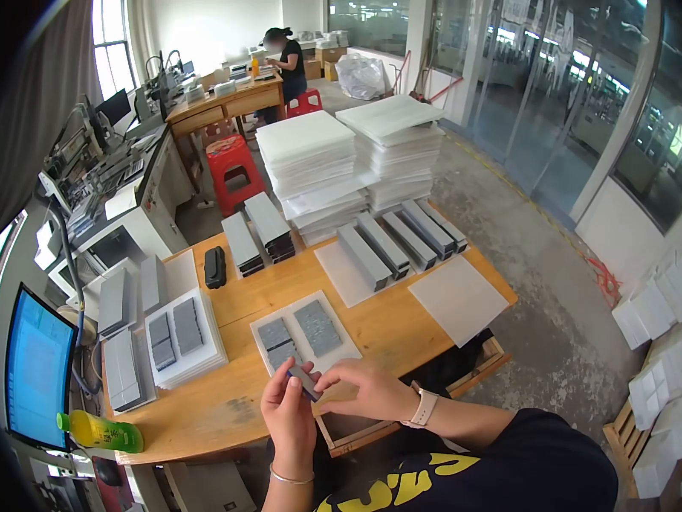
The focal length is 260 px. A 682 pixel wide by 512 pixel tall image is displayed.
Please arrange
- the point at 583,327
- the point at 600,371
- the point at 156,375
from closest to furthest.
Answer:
1. the point at 156,375
2. the point at 600,371
3. the point at 583,327

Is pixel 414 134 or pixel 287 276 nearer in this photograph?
pixel 414 134

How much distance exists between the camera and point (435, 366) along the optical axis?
1.622 ft

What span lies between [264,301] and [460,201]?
1777 millimetres

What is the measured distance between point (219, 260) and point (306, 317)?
251 millimetres

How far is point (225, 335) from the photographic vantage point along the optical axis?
46.4 cm

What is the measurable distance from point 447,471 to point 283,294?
1.383 feet

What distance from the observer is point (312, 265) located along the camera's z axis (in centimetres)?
55.5

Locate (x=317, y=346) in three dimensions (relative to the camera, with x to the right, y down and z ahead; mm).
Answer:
(-43, 156, 436)

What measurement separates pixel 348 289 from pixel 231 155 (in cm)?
161.5

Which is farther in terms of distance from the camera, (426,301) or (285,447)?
(426,301)

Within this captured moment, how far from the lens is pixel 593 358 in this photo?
0.911 meters

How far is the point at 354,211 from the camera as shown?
0.591 m

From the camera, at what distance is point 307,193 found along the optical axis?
49.9 centimetres

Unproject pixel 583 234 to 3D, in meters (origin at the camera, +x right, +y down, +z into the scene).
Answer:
(2.007, -0.214, 1.472)

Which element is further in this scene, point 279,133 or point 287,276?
point 287,276

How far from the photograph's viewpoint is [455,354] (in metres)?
0.505

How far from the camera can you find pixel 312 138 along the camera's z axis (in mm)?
428

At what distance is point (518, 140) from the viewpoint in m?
1.721

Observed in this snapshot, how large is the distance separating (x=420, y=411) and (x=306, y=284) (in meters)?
0.333

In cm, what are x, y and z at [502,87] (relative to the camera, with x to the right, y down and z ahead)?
(156.5, -174.3, 185.3)

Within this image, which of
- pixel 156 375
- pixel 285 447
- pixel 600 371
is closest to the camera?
pixel 285 447

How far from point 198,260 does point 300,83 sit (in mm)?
2614
